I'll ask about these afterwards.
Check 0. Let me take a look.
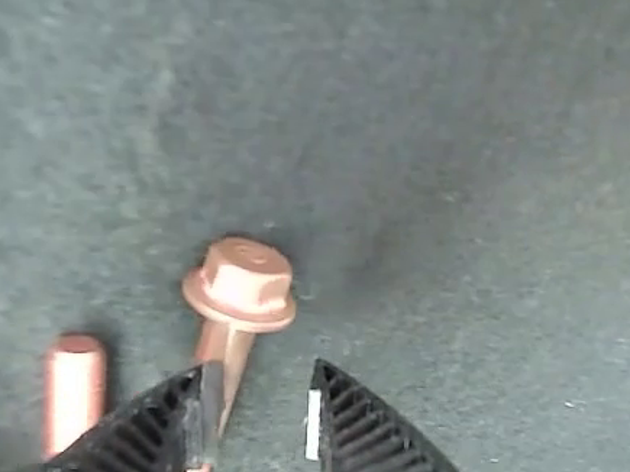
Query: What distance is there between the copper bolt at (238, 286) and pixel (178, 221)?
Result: 1.7cm
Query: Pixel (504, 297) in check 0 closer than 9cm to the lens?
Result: No
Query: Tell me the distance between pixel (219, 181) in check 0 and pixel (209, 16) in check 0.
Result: 3.0cm
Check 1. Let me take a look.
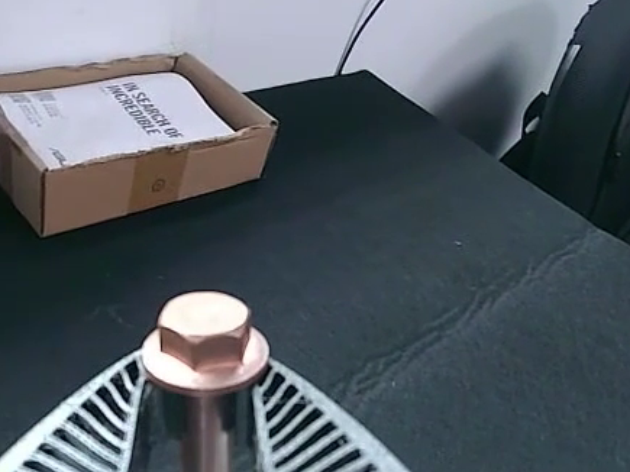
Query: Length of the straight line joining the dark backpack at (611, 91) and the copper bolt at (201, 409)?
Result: 83.1cm
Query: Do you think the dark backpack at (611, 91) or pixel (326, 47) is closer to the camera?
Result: Pixel (326, 47)
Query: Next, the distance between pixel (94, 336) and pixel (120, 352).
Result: 1.7cm
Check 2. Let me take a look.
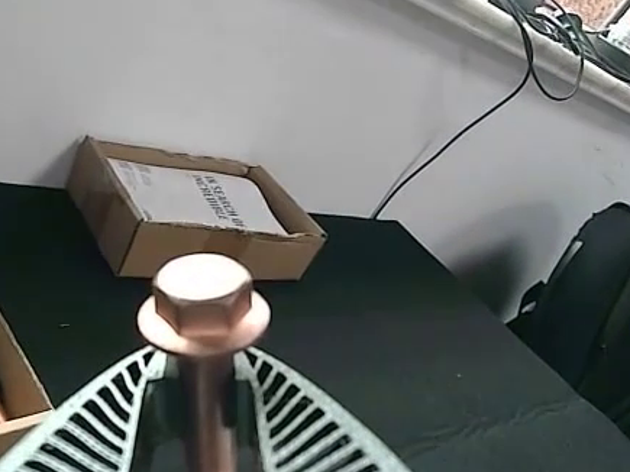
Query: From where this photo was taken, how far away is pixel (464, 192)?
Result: 89.4cm
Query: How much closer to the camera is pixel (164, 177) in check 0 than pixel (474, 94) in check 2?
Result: 66.5cm
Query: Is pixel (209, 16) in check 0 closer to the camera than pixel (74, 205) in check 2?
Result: Yes
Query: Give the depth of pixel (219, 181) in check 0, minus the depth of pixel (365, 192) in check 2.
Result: -64.4cm
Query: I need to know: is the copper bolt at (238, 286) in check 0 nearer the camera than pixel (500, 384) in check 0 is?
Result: Yes
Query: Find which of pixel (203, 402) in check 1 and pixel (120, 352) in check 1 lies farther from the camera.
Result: Pixel (120, 352) in check 1
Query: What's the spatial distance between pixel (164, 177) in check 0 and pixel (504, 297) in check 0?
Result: 9.9cm
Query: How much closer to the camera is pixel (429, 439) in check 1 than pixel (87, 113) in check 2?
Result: 10.6cm
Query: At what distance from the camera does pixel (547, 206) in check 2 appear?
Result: 105.9cm
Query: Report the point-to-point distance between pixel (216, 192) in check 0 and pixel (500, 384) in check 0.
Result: 11.0cm
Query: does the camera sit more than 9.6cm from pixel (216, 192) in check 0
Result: Yes
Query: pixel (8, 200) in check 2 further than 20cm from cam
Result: Yes
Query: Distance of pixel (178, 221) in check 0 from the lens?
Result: 12.7cm
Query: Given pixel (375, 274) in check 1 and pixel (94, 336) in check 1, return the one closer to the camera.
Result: Pixel (94, 336) in check 1
